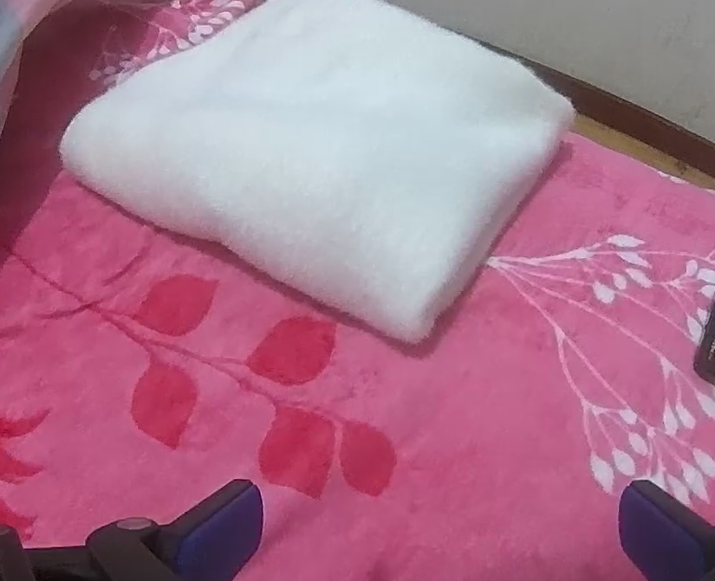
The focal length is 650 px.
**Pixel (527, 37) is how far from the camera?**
approx. 45.7in

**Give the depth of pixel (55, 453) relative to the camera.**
approx. 12.6in

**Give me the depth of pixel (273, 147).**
approx. 13.8in

